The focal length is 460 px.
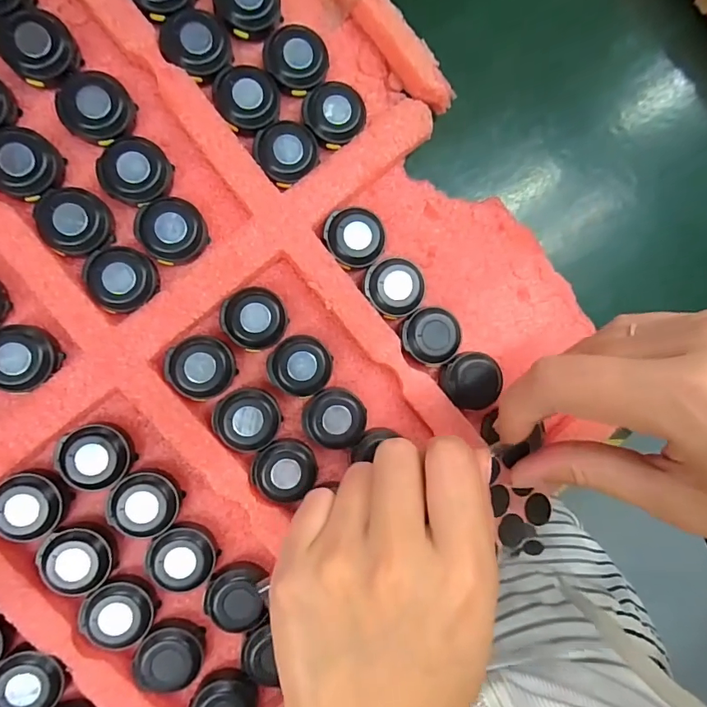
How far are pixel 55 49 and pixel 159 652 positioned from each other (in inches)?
10.69

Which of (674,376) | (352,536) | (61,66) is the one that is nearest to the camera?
(674,376)

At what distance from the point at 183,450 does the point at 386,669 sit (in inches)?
4.92

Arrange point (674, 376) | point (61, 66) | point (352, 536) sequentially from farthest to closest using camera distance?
point (61, 66) → point (352, 536) → point (674, 376)

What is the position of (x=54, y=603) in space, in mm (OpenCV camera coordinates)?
(-132, 111, 203)

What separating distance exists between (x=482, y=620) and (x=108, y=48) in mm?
282

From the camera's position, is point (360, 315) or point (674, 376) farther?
point (360, 315)

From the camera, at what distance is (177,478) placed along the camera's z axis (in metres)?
0.220

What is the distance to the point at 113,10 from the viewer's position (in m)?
0.203

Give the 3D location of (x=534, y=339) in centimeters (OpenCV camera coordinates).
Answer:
(9.9, -0.7, 25.0)

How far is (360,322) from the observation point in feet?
0.737

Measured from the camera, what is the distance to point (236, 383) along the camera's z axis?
225mm

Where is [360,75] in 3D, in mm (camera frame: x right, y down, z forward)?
(4, -144, 237)

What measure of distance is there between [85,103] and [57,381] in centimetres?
12.3

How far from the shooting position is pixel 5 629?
20.0cm

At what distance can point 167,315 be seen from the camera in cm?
21.0

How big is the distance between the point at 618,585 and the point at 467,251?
0.311 meters

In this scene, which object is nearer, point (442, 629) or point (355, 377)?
point (442, 629)

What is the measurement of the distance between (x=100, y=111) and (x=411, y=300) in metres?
0.165

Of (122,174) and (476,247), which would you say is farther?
(476,247)

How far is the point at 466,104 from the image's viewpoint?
26.3 centimetres

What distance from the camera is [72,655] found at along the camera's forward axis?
0.203 meters

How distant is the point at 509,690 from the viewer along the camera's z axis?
0.247 meters
